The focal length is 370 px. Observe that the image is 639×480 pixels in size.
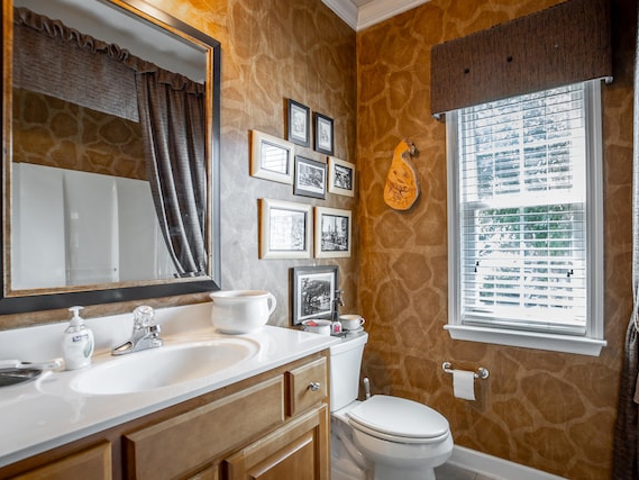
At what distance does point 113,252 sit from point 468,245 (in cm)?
178

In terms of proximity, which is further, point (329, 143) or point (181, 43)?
point (329, 143)

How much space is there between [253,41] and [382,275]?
1.53 metres

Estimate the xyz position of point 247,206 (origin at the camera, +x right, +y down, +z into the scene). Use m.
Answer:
(-0.34, -0.16, 1.72)

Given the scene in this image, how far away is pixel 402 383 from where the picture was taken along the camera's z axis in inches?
89.9

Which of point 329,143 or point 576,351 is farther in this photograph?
point 329,143

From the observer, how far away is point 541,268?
1874mm

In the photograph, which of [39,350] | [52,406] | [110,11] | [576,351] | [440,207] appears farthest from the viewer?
[440,207]

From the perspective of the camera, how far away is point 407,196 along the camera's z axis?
2.23 m

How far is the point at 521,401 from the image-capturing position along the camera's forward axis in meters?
1.89

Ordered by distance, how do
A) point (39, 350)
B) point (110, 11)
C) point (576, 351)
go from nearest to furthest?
point (39, 350) → point (110, 11) → point (576, 351)

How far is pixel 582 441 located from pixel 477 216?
47.0 inches

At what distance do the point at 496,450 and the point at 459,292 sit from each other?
846mm

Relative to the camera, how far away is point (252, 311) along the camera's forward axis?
1402 mm

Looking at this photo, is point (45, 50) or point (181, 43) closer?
point (45, 50)

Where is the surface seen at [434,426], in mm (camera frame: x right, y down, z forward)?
(498, 811, 1589)

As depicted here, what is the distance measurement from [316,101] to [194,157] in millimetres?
948

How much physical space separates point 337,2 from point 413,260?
166 centimetres

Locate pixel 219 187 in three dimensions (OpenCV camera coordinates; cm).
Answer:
(-43, -23, 158)

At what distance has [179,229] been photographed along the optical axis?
144 cm

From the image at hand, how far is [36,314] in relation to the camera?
106 centimetres

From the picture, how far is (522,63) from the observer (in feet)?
6.01

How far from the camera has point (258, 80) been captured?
178 cm
